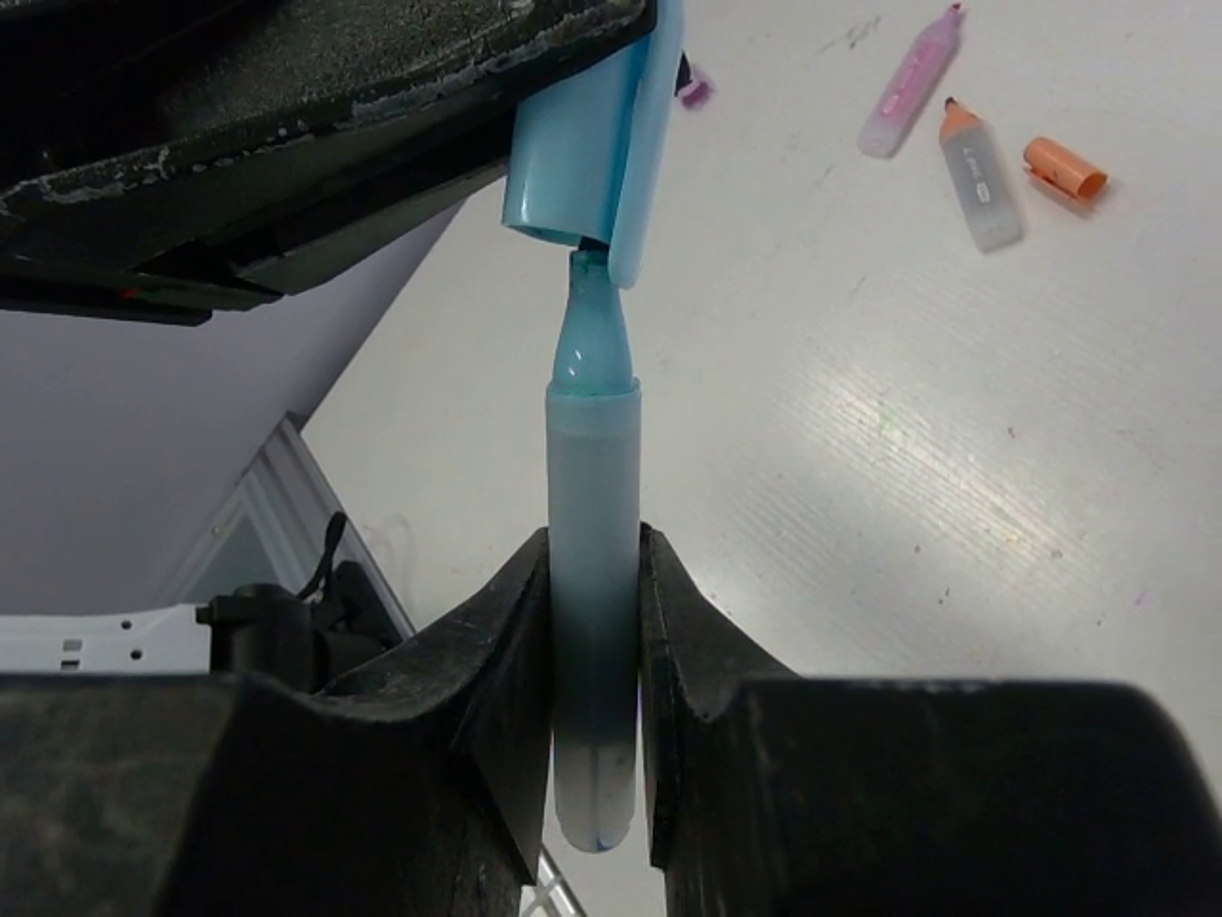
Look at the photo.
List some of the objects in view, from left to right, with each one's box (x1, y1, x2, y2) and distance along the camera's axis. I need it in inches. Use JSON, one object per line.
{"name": "pink highlighter", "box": [857, 4, 964, 159], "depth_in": 18.2}
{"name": "orange highlighter", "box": [939, 97, 1023, 252], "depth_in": 16.4}
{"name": "orange cap", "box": [939, 97, 981, 143], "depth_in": 17.0}
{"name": "orange cap", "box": [1023, 138, 1107, 203], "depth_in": 15.3}

